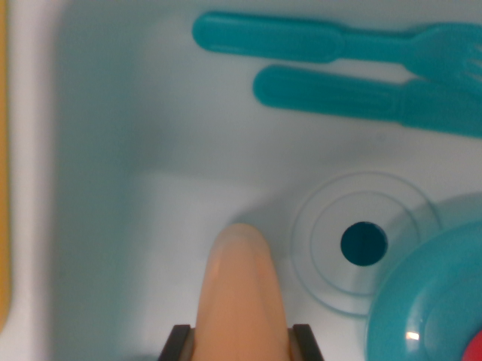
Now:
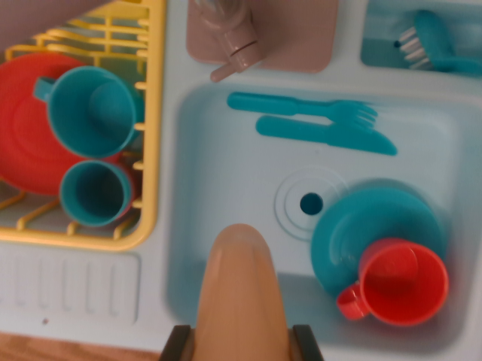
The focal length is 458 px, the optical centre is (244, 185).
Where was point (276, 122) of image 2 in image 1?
[294, 79]
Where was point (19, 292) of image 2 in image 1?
out of view
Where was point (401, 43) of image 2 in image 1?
out of view
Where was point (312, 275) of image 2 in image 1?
out of view
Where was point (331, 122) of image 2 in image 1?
[411, 77]
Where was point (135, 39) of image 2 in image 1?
out of view
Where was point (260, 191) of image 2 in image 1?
[263, 219]
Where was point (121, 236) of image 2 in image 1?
out of view
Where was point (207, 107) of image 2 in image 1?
[150, 45]
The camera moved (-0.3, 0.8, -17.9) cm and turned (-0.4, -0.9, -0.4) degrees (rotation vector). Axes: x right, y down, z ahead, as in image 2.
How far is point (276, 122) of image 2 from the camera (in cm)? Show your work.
Same point in image 1: (294, 79)
Lens distortion: small
With the camera's turn undone = (294, 79) rotated by (0.4, 0.9, 0.4) degrees = (302, 76)
Disparity in y = 76 - 122 = -46 px
Pixels from centre = 76 - 185 = -109 px
Depth = (focal length * move down - pixels from centre * move ahead) / disparity = (458 * 0.8 - (-109) * (-17.9)) / (-46) = (366.4 - 1951.1) / (-46) = -1584.7 / (-46) = 34.5 cm
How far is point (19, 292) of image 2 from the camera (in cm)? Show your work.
Same point in image 1: out of view, so can't triangulate
Estimated depth ~ 31.9 cm
